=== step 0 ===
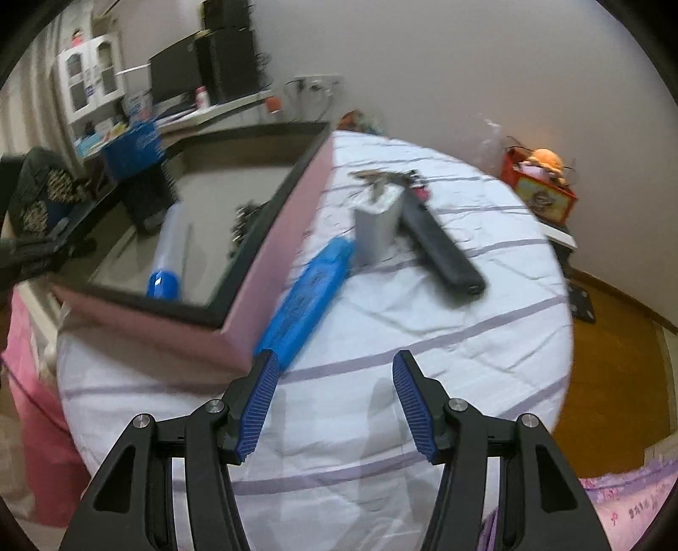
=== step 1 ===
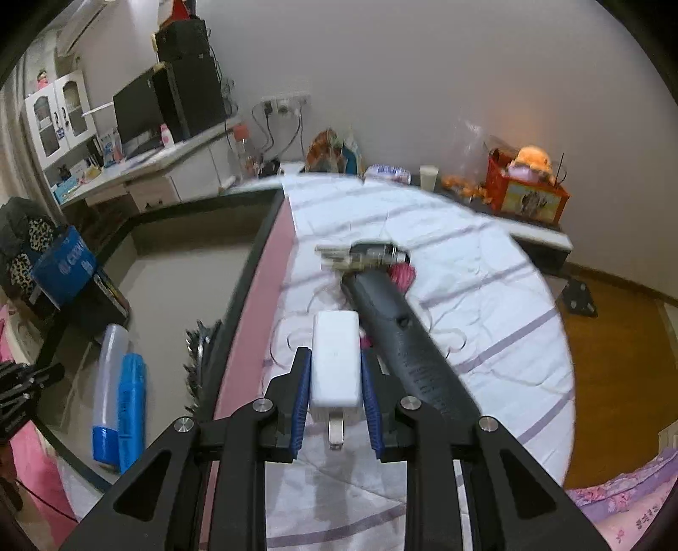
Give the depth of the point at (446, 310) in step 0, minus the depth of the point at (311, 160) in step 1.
-0.866m.
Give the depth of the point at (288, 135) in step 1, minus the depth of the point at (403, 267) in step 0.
0.852m.
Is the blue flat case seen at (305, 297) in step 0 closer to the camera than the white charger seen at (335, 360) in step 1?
No.
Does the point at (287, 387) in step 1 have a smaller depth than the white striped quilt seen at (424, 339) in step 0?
Yes.
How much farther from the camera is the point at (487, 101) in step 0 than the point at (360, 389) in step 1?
0.616m.
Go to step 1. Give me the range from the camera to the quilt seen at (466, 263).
0.223m.
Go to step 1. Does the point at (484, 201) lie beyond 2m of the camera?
No.
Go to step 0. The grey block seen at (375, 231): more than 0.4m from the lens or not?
No.
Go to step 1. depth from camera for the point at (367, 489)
0.112m.
